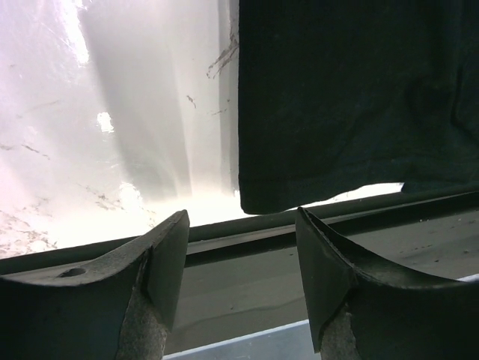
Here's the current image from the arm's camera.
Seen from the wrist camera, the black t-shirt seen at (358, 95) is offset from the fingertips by 0.060 m right.
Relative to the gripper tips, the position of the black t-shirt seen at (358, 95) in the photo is higher.
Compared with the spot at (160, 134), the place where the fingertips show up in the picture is lower.
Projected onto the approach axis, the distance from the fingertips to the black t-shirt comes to 0.046 m.
